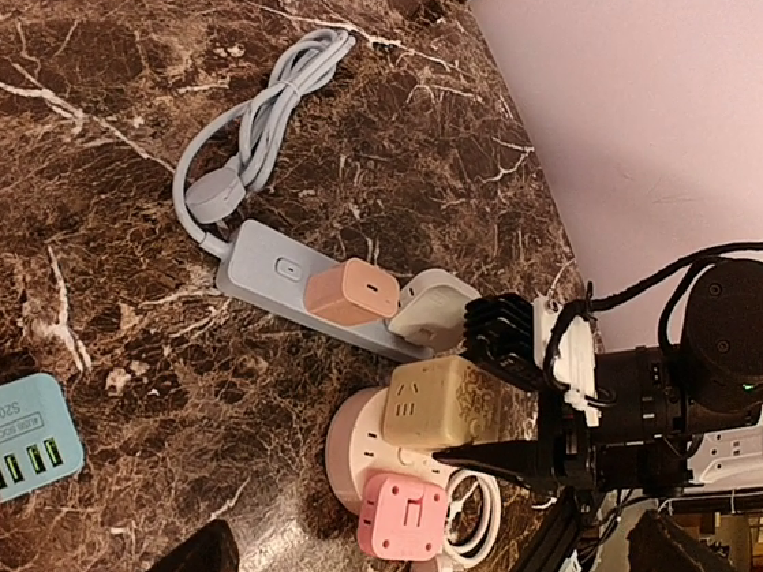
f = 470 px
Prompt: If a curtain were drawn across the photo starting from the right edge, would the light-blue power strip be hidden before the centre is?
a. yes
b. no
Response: b

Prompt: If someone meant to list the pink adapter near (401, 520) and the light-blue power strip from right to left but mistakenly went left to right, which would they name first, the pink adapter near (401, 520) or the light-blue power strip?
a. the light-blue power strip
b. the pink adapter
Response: a

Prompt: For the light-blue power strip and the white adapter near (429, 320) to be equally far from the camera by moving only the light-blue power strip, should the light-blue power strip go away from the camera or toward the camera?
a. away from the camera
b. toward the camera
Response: a

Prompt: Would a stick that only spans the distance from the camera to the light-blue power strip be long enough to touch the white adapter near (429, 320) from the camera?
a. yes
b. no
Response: b

